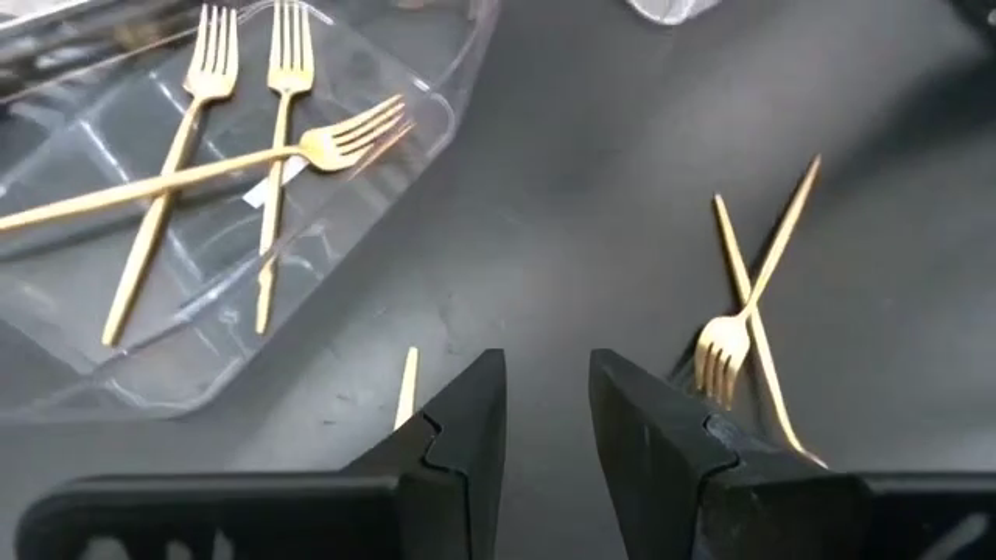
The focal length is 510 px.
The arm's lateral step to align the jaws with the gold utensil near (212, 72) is 7 in left.
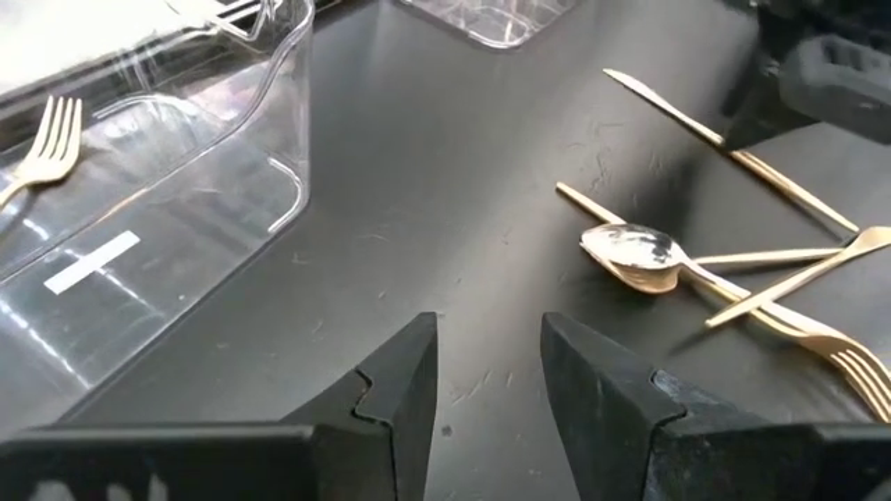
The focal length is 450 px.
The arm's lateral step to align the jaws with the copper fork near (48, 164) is 9 in left.
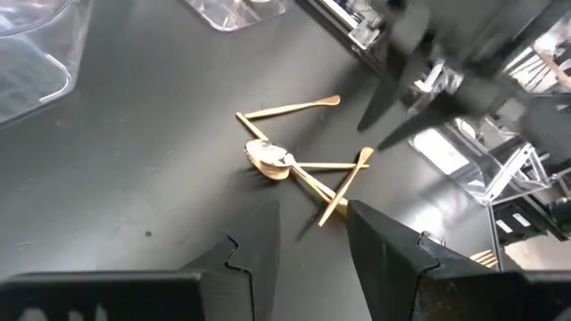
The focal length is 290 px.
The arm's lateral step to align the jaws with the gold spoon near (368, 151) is 4 in right.
